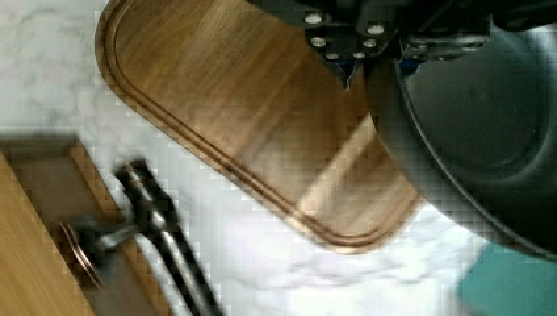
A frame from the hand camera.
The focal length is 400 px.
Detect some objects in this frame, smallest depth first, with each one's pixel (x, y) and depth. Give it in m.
black metal drawer handle: [92, 245]; 0.253 m
wooden drawer: [54, 179]; 0.271 m
wooden cutting board: [237, 86]; 0.339 m
teal cloth: [502, 282]; 0.347 m

